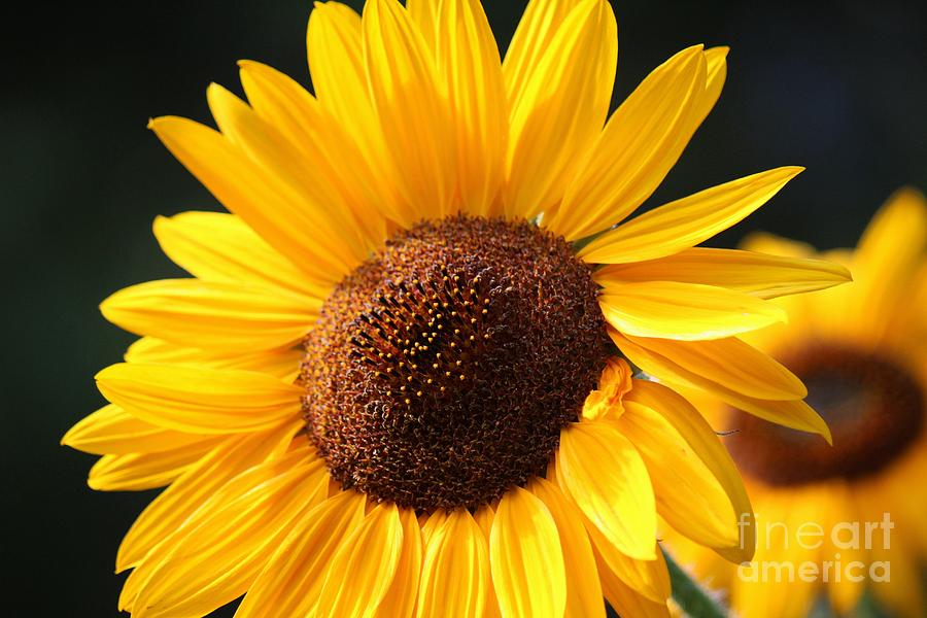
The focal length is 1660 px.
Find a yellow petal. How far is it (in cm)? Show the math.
Location: (732, 272)
Endpoints: (598, 270), (850, 278)
Apparent size = √((850 - 598)² + (278 - 270)²) = 252 px
Real size ≈ 6.2 cm
Distance from the camera = focal length · real size / apparent size = 1660 · 6.2 / 252 = 40.8 cm
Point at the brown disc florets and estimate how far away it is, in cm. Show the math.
Location: (452, 363)
Endpoints: (329, 470), (574, 258)
Apparent size = √((574 - 329)² + (470 - 258)²) = 324 px
Real size ≈ 8.6 cm
Distance from the camera = focal length · real size / apparent size = 1660 · 8.6 / 324 = 44.1 cm
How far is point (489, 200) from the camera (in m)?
0.46
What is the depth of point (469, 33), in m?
0.43
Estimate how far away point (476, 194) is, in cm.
46.0
